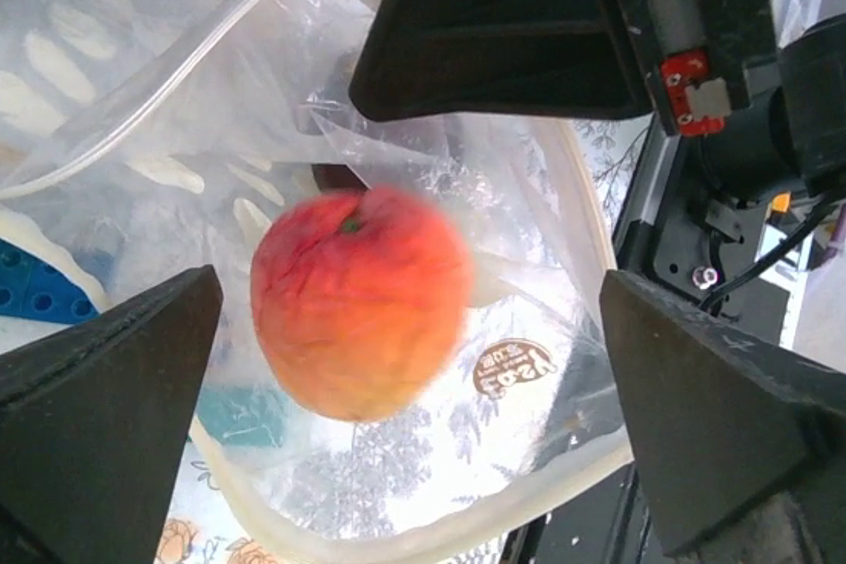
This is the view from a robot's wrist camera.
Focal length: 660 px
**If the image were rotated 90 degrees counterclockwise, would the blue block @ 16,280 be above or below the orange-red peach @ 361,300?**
Below.

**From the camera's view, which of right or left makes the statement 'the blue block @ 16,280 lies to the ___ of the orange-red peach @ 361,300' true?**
Left.

